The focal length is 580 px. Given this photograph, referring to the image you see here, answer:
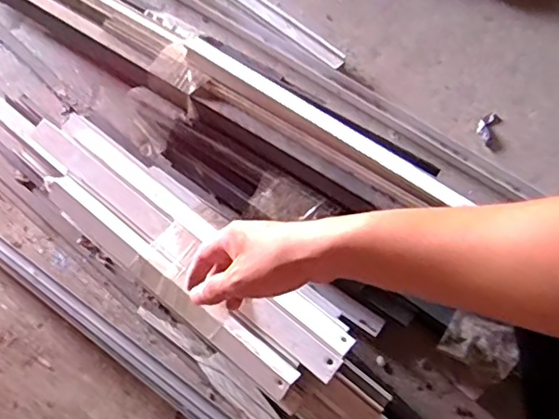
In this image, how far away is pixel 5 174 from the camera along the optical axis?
34.13 inches

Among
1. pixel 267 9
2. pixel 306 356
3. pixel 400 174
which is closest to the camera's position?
pixel 306 356

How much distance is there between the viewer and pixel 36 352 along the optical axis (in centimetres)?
75.4

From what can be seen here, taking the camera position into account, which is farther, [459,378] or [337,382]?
[459,378]

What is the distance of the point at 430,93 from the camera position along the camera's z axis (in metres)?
0.911

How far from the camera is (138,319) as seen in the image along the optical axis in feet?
2.502

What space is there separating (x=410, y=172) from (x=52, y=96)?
1.916 feet

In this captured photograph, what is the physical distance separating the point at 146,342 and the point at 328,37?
561 millimetres

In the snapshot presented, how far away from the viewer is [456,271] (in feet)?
1.277

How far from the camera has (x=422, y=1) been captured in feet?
3.252

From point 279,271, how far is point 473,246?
146 millimetres

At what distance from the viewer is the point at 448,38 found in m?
0.957

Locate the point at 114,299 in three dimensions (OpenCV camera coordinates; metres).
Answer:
(-0.221, 0.121, 0.777)

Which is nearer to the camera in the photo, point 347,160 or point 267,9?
point 347,160

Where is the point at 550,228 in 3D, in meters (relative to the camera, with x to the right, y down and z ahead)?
(0.168, 0.012, 0.361)

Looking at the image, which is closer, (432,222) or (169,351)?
(432,222)

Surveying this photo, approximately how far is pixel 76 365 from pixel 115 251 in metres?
0.186

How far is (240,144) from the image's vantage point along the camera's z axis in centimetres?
74.0

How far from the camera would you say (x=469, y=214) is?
0.397m

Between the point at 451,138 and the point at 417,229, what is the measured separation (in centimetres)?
49.6

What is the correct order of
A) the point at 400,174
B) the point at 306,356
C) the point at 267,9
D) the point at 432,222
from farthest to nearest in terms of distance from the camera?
the point at 267,9 → the point at 400,174 → the point at 306,356 → the point at 432,222

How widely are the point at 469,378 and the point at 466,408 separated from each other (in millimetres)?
37

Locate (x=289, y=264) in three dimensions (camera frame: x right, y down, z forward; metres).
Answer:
(0.008, 0.042, 0.445)
